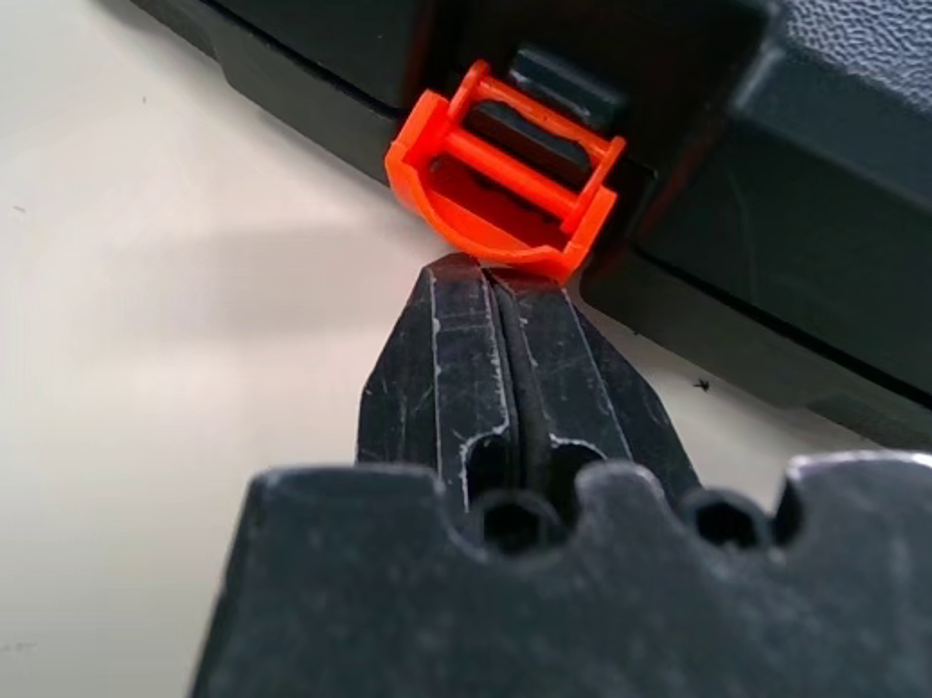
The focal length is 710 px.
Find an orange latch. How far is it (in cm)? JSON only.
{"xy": [504, 186], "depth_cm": 9.5}
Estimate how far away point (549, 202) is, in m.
0.094
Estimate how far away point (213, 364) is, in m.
0.120
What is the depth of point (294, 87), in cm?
11.6
